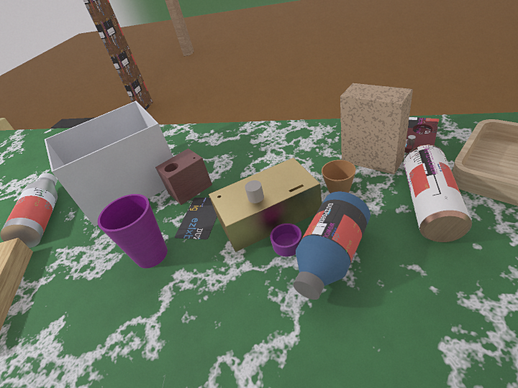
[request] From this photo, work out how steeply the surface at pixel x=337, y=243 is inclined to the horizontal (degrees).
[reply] ~33 degrees
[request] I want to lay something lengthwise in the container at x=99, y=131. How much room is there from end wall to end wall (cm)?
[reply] ~16cm
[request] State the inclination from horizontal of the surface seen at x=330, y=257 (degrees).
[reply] ~47 degrees
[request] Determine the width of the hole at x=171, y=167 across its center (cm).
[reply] ~2cm
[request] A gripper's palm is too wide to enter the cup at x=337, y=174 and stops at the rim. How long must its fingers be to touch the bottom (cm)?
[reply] ~3cm
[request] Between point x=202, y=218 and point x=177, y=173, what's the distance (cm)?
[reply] ~8cm
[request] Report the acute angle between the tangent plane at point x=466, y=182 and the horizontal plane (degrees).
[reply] ~90 degrees
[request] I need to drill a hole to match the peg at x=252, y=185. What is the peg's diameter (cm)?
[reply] ~2cm
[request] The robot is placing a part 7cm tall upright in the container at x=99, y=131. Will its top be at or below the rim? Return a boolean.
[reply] True
